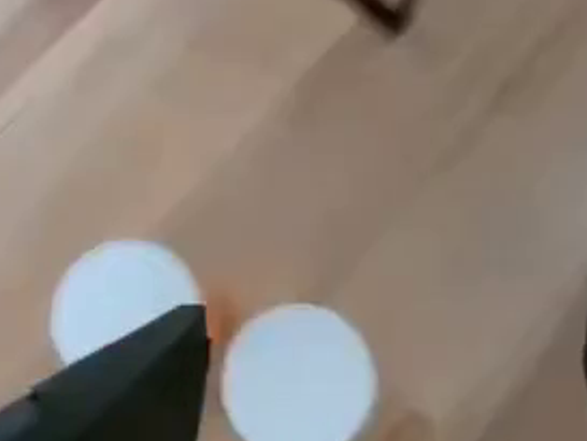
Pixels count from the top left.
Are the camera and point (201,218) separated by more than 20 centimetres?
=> yes
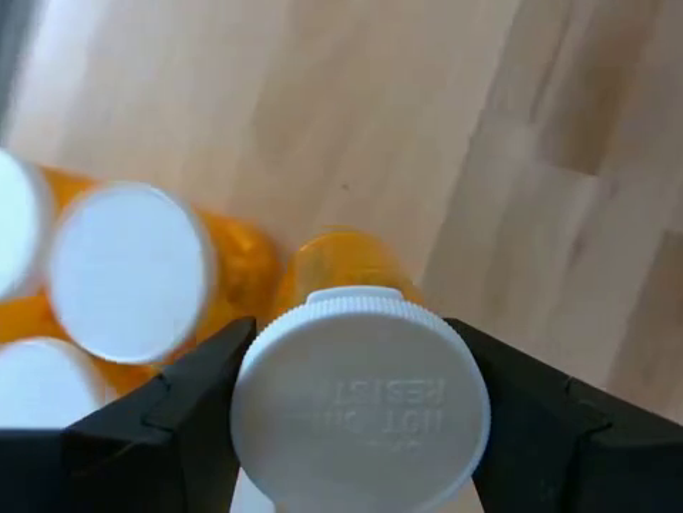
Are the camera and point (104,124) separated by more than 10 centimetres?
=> yes
